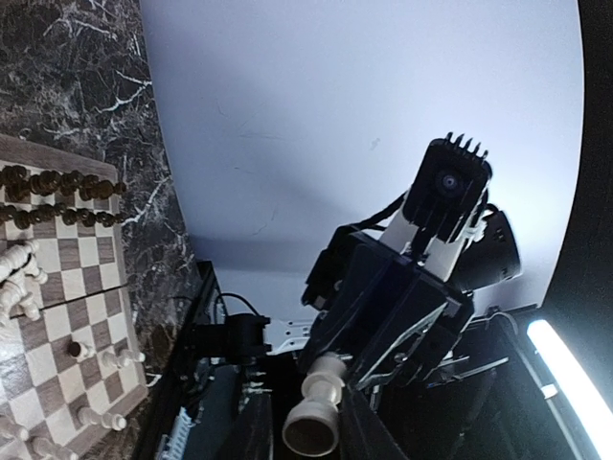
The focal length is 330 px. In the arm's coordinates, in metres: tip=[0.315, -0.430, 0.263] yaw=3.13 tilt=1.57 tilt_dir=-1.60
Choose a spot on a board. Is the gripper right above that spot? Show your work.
Board: at (83, 299)
Spot straight below the gripper: (305, 406)
Error right in the image ≈ 0.052 m (measured in the arm's xy plane; from this camera angle, the point appears left of the landing spot)
Error up in the image ≈ 0.157 m
Image right, in the arm's axes = (cos(yaw), sin(yaw)) = (cos(3.13), sin(3.13)) = (-1.000, 0.012)
Image up, in the arm's axes = (-sin(yaw), cos(yaw)) = (-0.012, -1.000)
Move = error right · image right + error up · image up = 0.052 · (-1.000, 0.012) + 0.157 · (-0.012, -1.000) = (-0.054, -0.156) m
Goal = tip + move = (0.315, -0.430) + (-0.054, -0.156) = (0.261, -0.586) m
Length of the move = √((-0.054)² + (-0.156)²) = 0.165 m
Lined up (within 0.02 m)? 0.165 ≥ 0.02, so no
